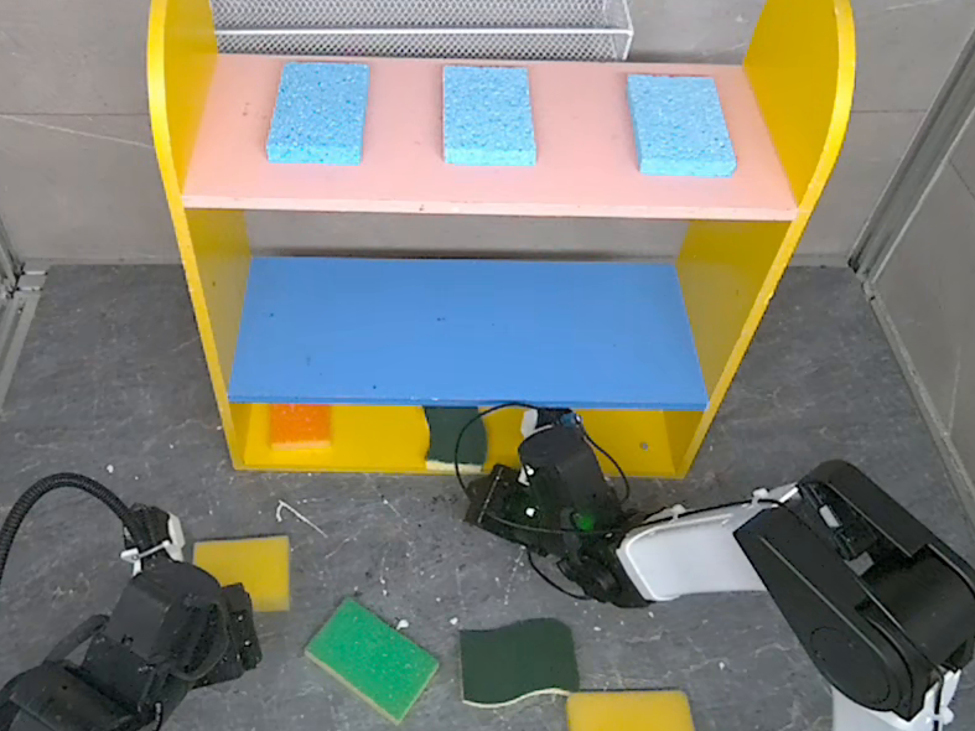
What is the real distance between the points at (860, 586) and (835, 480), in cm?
7.2
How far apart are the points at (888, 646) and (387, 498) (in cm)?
57.8
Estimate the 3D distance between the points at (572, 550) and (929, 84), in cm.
72.6
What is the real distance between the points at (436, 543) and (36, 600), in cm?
41.9
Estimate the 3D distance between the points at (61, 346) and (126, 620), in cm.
63.1
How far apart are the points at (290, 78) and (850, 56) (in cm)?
44.1
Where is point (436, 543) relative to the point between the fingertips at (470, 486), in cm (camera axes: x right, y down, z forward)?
-3.8, 5.7, -2.4
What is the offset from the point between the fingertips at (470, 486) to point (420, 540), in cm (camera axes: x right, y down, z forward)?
-5.5, 5.5, -2.3
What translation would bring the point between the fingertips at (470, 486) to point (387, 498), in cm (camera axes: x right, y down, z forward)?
-9.2, 1.6, 1.2
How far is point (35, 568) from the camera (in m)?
0.953
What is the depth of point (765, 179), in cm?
73.9
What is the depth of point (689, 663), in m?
0.888
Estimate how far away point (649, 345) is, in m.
0.961
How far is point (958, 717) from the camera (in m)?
0.856
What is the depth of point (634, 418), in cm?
105.6
